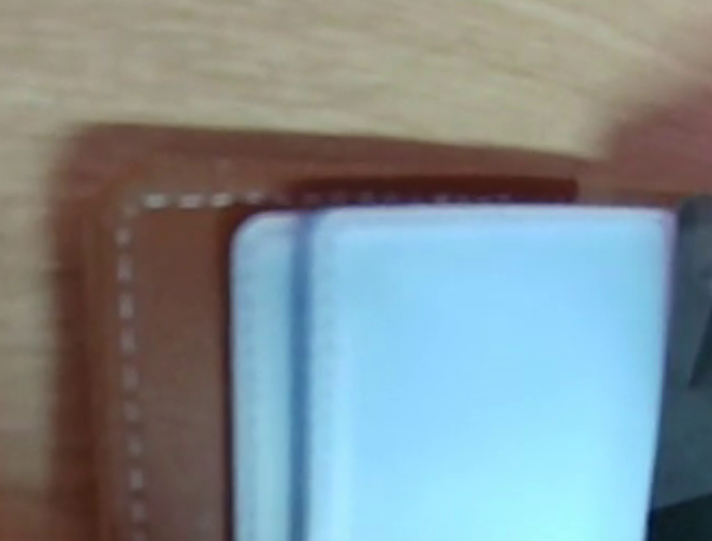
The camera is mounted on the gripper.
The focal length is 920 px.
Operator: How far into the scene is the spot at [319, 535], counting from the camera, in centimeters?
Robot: 8 centimeters.
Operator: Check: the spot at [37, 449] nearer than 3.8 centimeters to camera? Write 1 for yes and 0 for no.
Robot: 0
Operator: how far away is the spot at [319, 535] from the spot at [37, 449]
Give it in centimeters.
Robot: 3 centimeters.
